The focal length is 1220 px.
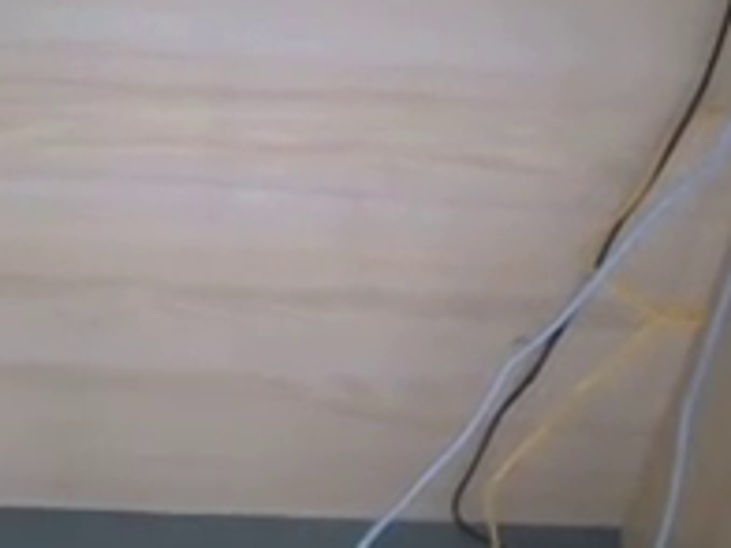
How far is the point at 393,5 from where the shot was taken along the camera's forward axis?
85.3 cm

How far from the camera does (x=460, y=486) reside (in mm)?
1195

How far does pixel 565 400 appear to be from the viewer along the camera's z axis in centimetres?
111.5

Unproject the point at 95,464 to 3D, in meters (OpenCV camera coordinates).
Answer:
(-0.254, 0.184, 1.181)

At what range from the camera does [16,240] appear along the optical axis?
0.993 meters

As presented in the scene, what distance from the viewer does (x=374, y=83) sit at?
35.21 inches

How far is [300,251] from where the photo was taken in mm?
1001

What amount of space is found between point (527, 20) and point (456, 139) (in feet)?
0.352

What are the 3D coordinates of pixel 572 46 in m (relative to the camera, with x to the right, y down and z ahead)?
(0.141, -0.151, 0.874)

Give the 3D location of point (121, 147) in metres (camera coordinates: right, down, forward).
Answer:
(-0.178, -0.089, 0.931)

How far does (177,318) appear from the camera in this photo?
1.052 m

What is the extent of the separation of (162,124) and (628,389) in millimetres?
470

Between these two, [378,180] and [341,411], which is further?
[341,411]

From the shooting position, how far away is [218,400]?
1119mm

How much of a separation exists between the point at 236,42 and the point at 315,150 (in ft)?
0.341

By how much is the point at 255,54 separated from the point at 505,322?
0.322 m

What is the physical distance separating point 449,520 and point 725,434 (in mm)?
337

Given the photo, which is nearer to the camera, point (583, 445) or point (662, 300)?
point (662, 300)

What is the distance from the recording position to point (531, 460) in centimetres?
117.5

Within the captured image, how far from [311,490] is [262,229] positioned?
0.329 meters
